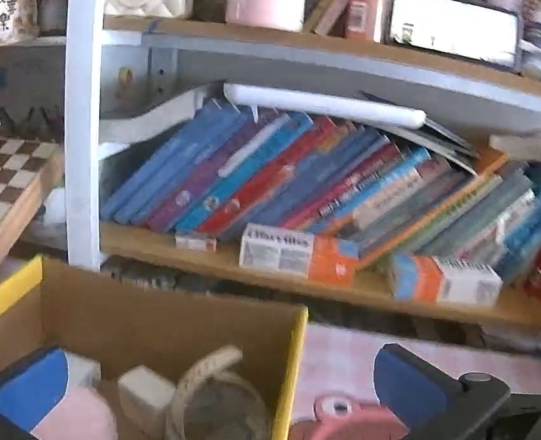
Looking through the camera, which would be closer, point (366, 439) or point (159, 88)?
point (366, 439)

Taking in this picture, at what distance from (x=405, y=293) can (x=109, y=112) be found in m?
0.437

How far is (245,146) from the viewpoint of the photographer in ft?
1.986

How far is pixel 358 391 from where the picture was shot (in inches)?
17.91

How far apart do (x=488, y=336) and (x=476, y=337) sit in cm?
1.7

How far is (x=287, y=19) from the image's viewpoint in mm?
477

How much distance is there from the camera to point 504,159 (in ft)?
1.795

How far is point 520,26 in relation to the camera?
45.7 cm

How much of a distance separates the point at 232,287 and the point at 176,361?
0.310 m

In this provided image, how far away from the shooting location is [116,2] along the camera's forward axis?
0.501 m

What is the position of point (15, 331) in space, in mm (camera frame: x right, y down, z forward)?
(-212, 94, 353)

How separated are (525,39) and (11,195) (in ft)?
2.128

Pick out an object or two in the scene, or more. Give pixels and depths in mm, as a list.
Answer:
- beige watch (212, 410): 345 mm

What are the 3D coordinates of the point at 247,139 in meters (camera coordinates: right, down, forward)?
(-0.028, -0.103, 0.605)

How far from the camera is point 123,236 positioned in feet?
2.069

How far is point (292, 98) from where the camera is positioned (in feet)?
1.538

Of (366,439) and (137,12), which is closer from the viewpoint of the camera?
(366,439)

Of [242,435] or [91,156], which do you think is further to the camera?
[91,156]
